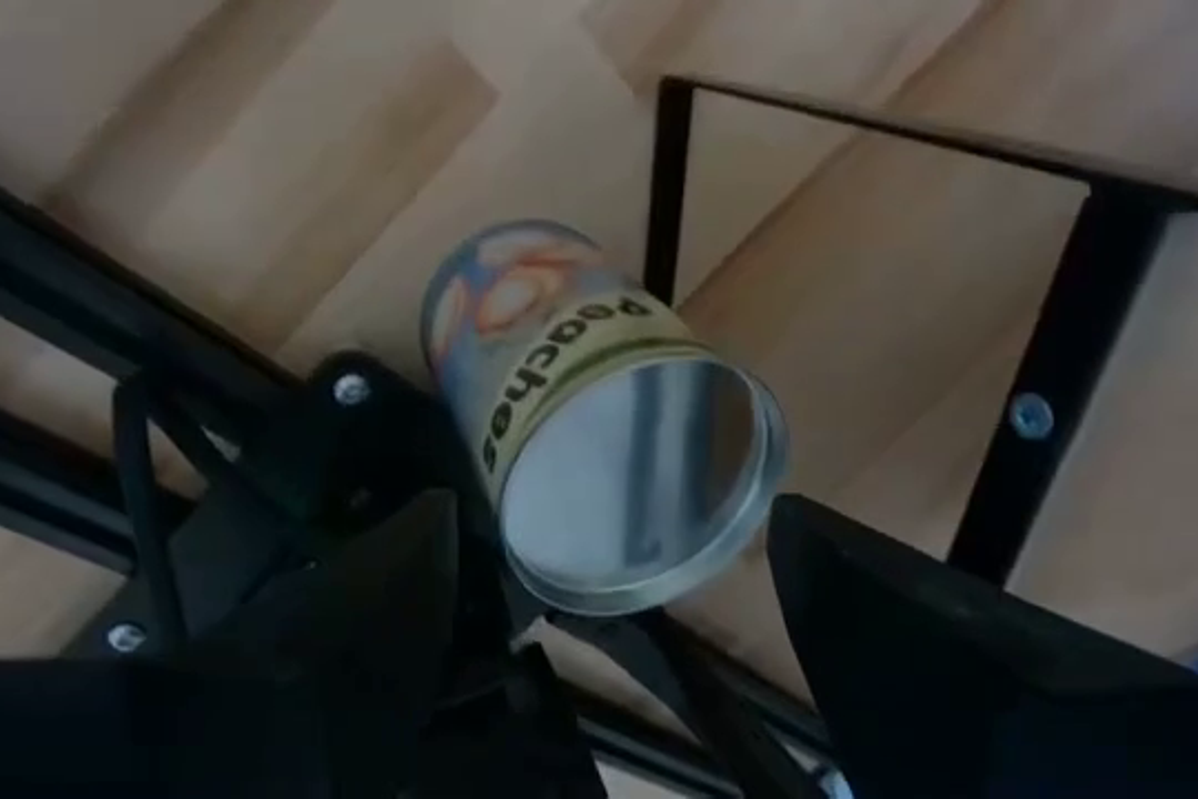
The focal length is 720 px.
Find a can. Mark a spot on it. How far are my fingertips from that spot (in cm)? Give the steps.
Where the fingertips would meet: at (630, 532), depth ≈ 11.0 cm
Can: at (626, 433), depth ≈ 15.9 cm
Ahead = object depth − fingertip depth = 15.9 − 11.0 = 4.9 cm
Right of the fingertips ≈ 0.4 cm
Down from the fingertips ≈ -1.3 cm
Total distance = √(ahead² + right² + down²) = √(4.9² + 0.4² + (-1.3)²) = 5.1 cm
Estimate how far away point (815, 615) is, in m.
0.09
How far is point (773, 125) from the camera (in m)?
0.23
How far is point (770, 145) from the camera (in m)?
0.24
